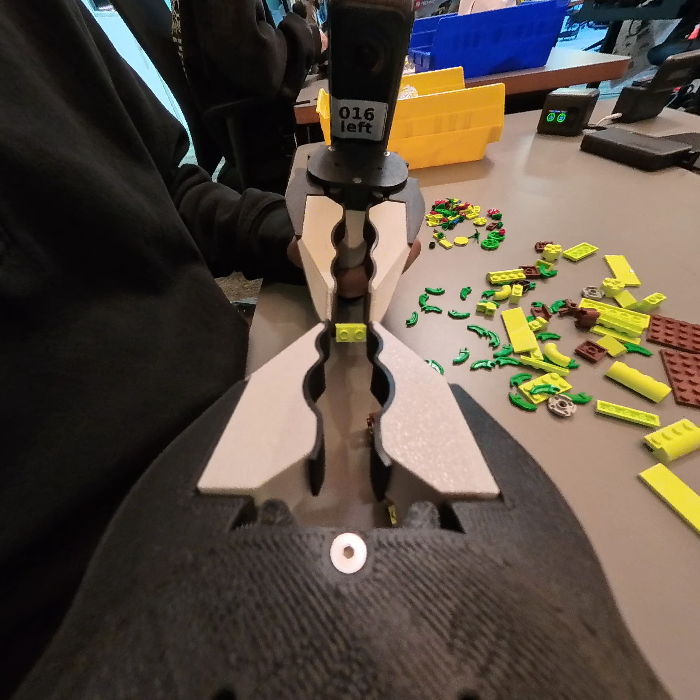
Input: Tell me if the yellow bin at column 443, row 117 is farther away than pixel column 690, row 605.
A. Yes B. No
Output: A
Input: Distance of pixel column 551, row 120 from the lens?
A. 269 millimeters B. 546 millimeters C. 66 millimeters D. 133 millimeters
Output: B
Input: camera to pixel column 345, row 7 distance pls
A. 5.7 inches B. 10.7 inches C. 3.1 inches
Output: A
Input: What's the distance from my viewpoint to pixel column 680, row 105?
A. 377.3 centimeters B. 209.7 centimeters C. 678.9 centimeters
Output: B
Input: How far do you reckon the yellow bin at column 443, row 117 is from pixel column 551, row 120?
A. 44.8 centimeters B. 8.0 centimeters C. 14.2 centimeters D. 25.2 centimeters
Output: D
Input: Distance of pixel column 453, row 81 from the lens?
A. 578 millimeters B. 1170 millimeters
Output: A
